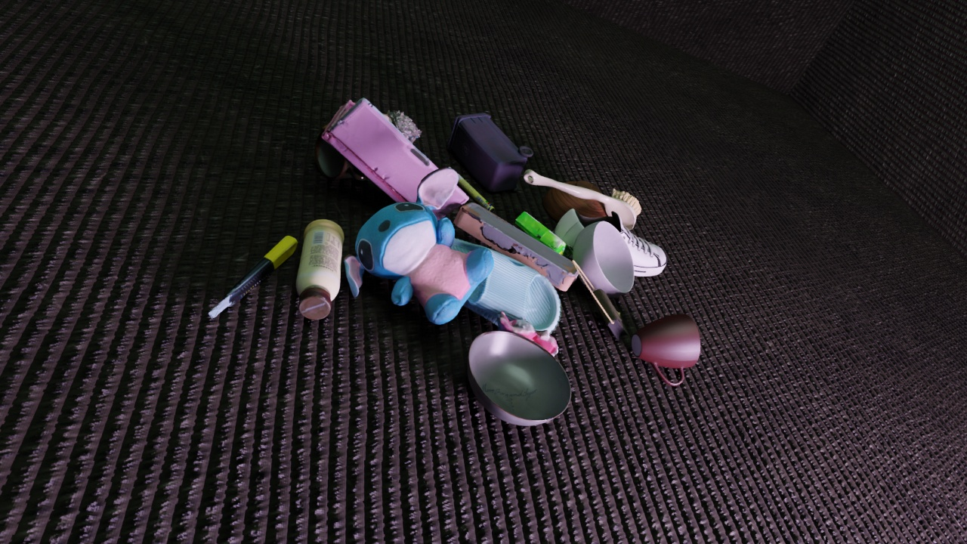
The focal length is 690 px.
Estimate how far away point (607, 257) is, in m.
1.19
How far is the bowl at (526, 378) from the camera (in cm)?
90.4
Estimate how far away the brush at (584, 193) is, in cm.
131.6
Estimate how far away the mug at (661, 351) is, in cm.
111.1
